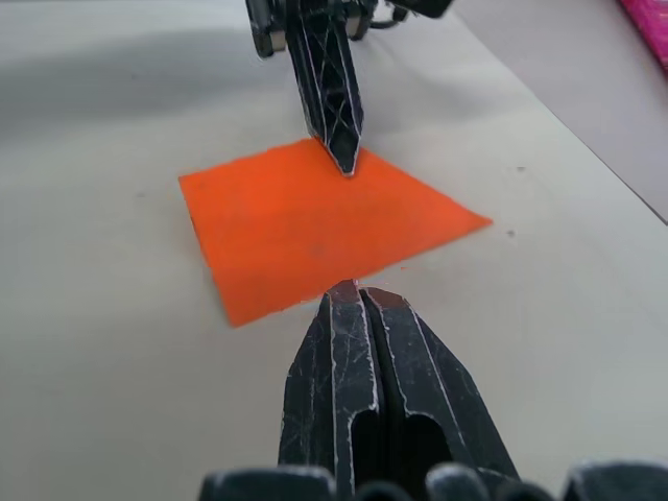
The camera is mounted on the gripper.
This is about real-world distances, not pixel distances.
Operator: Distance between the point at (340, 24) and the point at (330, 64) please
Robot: It's about 2.0 cm.
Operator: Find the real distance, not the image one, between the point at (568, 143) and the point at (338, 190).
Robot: Close to 16.4 cm.
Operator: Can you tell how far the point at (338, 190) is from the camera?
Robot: Looks like 21.3 cm.
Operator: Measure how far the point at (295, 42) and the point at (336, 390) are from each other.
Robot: Close to 18.1 cm.
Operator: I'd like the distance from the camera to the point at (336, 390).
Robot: That's 6.0 cm.
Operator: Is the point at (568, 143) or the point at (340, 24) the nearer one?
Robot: Closer: the point at (340, 24)
